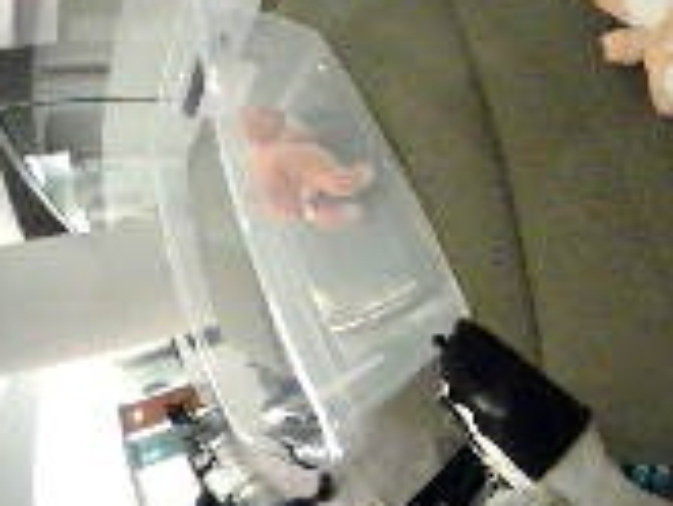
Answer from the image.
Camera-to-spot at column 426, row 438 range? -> 104.9 centimetres
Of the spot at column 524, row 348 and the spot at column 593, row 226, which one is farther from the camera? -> the spot at column 524, row 348
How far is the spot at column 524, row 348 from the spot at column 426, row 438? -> 104.1 centimetres
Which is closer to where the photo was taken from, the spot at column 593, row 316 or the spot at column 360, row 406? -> the spot at column 360, row 406
